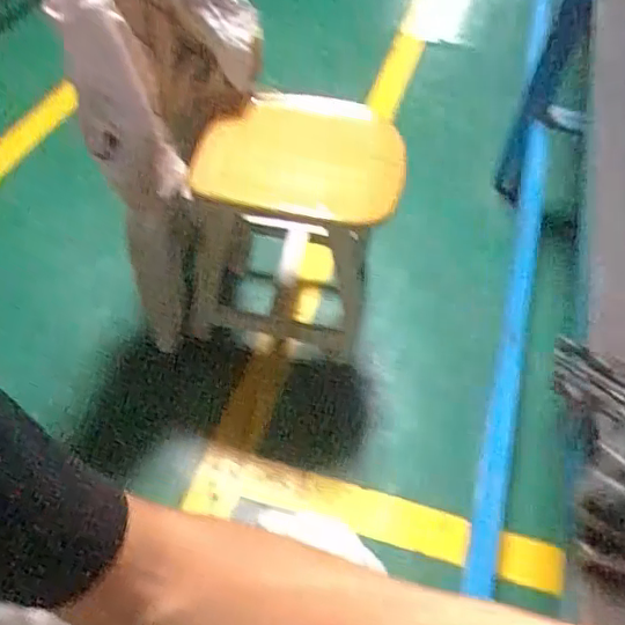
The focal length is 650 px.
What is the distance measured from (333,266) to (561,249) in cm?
50.7

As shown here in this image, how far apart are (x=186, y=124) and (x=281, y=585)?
3.500 ft

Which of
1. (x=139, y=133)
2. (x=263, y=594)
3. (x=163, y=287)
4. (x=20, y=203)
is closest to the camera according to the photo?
(x=263, y=594)

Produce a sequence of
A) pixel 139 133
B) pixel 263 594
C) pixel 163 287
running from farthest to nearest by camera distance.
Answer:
pixel 163 287
pixel 139 133
pixel 263 594

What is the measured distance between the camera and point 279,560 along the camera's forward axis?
1.196 feet

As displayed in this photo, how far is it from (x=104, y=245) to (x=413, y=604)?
1.231 m

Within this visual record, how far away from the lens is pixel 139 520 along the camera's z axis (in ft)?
1.160

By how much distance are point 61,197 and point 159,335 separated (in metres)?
0.382

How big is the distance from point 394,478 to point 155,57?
0.956 metres

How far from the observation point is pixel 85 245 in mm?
1447

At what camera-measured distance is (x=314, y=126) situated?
49.89 inches

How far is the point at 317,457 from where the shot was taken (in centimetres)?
143.5

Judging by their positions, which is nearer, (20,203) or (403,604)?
(403,604)

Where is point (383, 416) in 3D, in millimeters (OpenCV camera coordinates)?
(147, 214, 1350)

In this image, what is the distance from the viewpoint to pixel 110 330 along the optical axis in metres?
1.419

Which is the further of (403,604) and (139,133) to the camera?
(139,133)

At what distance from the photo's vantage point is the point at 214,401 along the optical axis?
1439 mm

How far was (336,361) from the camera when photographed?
131.0 centimetres

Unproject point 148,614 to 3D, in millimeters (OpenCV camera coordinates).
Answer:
(-86, 159, 343)

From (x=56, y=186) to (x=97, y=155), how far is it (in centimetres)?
38.8

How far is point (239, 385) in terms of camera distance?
1414mm

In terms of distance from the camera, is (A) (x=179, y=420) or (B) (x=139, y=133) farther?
(A) (x=179, y=420)

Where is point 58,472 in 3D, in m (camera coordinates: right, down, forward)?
(-0.131, 0.083, 0.337)
